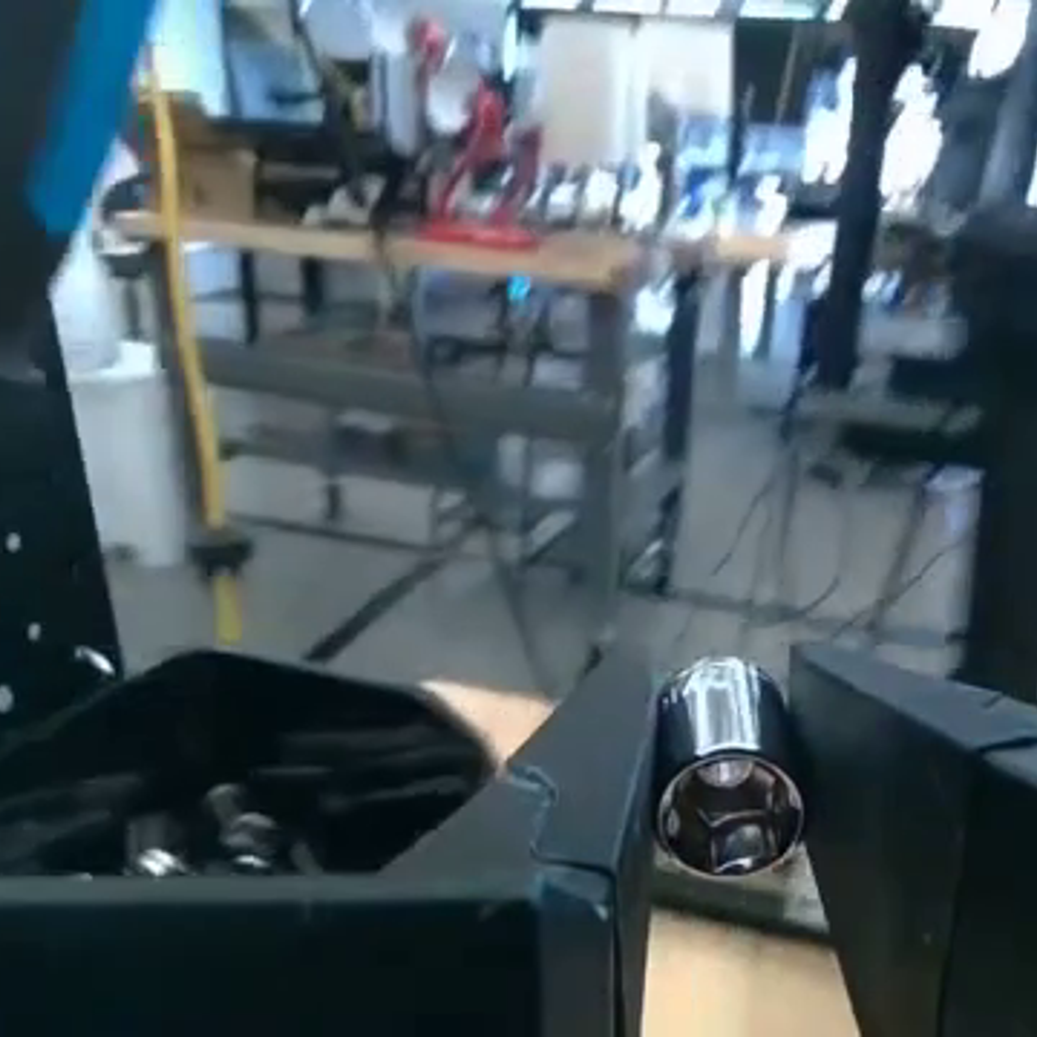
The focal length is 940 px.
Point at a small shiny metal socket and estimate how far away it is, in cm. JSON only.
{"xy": [724, 805], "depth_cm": 8.9}
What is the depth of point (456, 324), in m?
2.60
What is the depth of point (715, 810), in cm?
8.9
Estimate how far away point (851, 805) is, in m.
0.08
